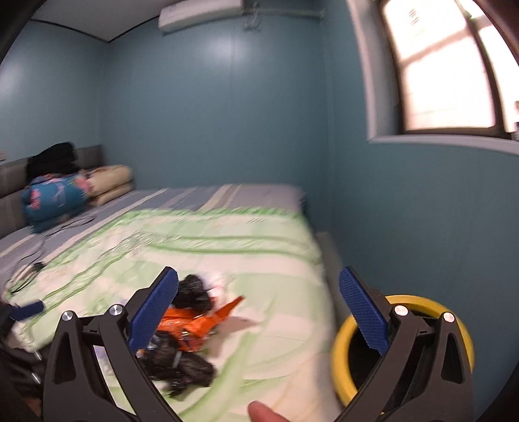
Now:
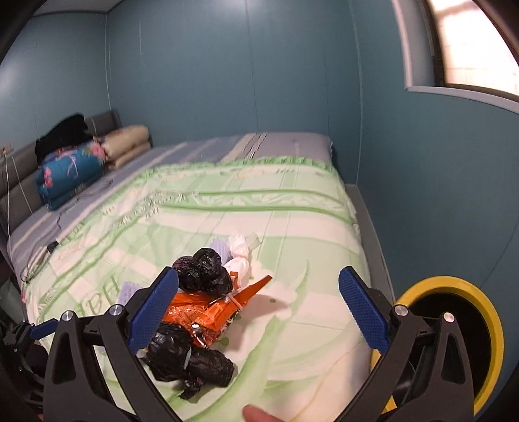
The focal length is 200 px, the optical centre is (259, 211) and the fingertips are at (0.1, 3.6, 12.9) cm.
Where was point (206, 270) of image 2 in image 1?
[193, 289]
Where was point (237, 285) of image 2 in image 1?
[217, 306]
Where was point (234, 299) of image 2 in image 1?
[215, 315]
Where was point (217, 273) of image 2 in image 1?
[203, 292]
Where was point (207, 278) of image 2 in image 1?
[194, 295]
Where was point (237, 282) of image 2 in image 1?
[217, 304]
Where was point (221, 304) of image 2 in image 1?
[205, 317]
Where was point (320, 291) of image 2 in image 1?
[286, 313]
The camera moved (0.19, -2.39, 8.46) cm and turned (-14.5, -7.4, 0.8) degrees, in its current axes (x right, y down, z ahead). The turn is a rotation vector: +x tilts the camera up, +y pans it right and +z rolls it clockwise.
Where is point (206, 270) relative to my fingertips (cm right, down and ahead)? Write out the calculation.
Match in image 1: (193, 289)
Lens distortion: too large to triangulate
Depth by eye ≈ 22.0 cm
Right of the camera ≈ -6.2 cm
Down from the camera ≈ 6.9 cm
Offset = (right, down, depth) - fingertips = (-6.2, 6.9, 22.0) - (0.1, 3.6, 12.9) = (-6.3, 3.3, 9.1) cm
Would closing now pinch that exact spot? no
